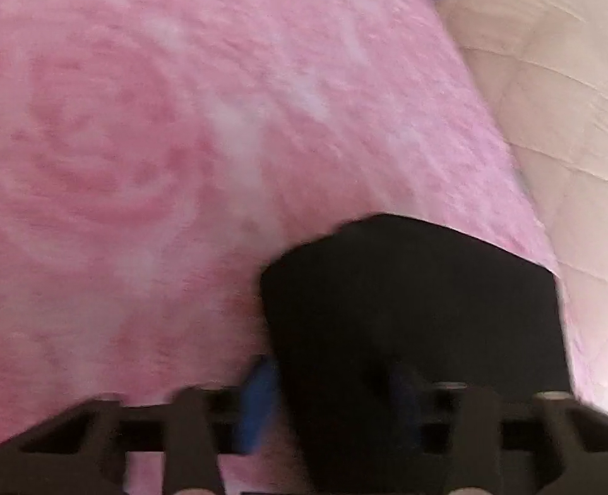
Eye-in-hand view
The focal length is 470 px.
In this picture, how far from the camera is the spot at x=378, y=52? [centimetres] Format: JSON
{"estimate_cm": 45.4}

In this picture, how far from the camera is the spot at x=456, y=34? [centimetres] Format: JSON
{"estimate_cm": 77.8}

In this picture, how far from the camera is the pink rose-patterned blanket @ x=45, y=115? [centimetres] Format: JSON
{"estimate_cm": 14.8}

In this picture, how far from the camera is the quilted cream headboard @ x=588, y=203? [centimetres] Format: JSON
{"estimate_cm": 65.1}

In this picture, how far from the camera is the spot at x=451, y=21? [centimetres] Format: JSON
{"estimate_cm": 78.3}

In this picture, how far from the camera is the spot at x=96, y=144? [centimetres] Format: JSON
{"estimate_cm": 16.3}

